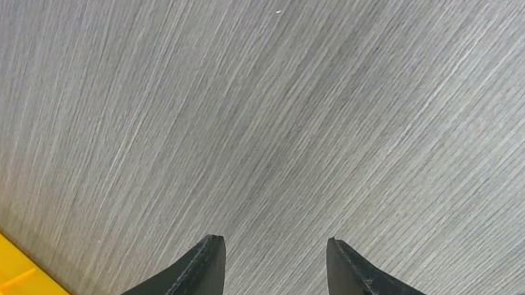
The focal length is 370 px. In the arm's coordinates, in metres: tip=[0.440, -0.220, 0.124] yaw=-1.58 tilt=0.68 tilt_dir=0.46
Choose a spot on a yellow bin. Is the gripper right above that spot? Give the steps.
Yellow bin: pixel (16, 286)
Where the gripper would land: (330, 185)
Offset right in the image ≈ -0.277 m
Offset up in the image ≈ -0.110 m
Image right, in the arm's axes = (cos(yaw), sin(yaw)) = (cos(-1.58), sin(-1.58)) = (-0.009, -1.000)
Image up, in the arm's axes = (-sin(yaw), cos(yaw)) = (1.000, -0.009)
Move = offset right × image right + offset up × image up = -0.277 × (-0.009, -1.000) + (-0.110) × (1.000, -0.009) = (-0.108, 0.278) m
Target = tip + move = (0.440, -0.220) + (-0.108, 0.278) = (0.332, 0.058) m
Length of the move = √((-0.108)² + 0.278²) = 0.298 m
Lined up (within 0.02 m)? 0.298 ≥ 0.02, so no
